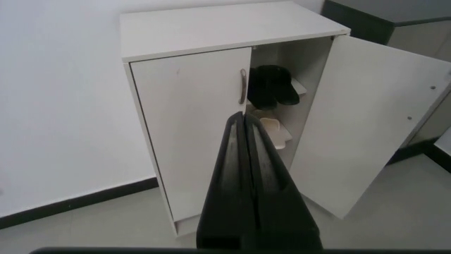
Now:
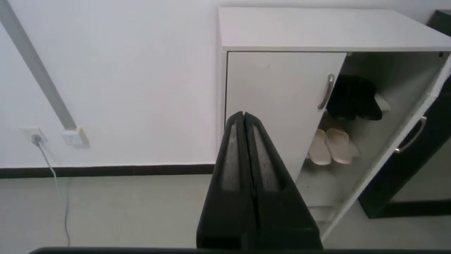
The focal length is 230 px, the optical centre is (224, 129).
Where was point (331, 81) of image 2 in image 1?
[244, 75]
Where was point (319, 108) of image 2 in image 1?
[240, 102]
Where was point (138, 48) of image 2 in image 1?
[35, 69]
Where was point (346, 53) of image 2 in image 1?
[251, 47]
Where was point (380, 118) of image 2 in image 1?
[298, 101]
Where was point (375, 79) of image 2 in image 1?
[290, 66]
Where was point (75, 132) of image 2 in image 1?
out of view
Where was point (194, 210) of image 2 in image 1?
[146, 229]
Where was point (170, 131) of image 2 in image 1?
[101, 153]
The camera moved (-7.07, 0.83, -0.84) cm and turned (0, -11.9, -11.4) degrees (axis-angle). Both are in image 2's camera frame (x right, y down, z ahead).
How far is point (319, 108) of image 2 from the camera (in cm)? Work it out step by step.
Same point in image 1: (240, 102)
Lens distortion: small
Corrected for the turn = (240, 102) rotated by (0, 11.9, 11.4) degrees = (294, 110)
Shift in x = 294 - 319 = -25 px
Pixels from centre = 294 - 224 = 70 px
Depth = (focal length * move right - pixels from centre * move ahead) / shift = (230 * (-7.07) - 70 * (-0.84)) / (-25) = (-1626.1 - (-58.8)) / (-25) = -1567.3 / (-25) = 62.7 cm
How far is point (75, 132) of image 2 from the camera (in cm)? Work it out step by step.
Same point in image 1: out of view, so can't triangulate
Depth by eye ≈ 100.2 cm
